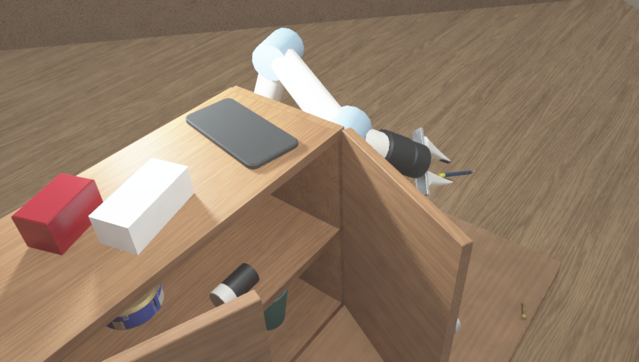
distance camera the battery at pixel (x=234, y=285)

66.0 centimetres.

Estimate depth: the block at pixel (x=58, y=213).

49.7 centimetres.

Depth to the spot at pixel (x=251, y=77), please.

315.0 centimetres.

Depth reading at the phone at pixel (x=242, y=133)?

65.7 centimetres.

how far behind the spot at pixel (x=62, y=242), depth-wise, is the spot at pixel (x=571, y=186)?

172.9 centimetres.

